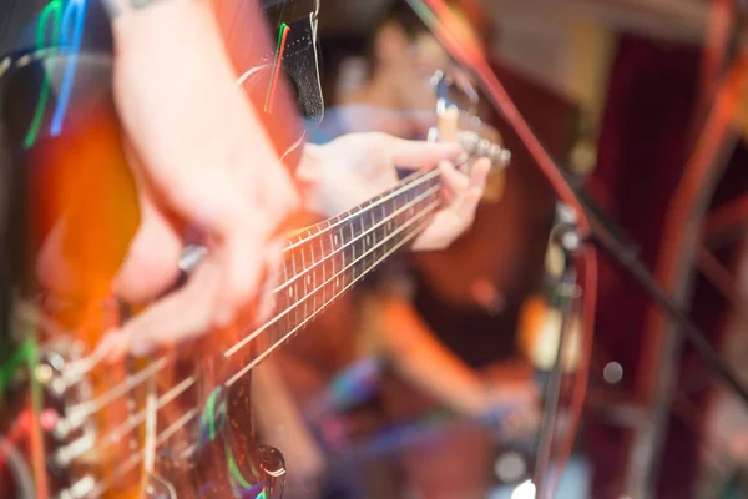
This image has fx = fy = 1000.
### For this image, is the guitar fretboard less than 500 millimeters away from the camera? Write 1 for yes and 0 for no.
0

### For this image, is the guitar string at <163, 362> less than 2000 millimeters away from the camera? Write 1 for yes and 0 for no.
1

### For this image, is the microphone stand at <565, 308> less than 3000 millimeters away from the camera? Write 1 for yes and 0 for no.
1

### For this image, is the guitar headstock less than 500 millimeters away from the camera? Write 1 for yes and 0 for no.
0

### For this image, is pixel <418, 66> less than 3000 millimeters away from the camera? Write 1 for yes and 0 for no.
1

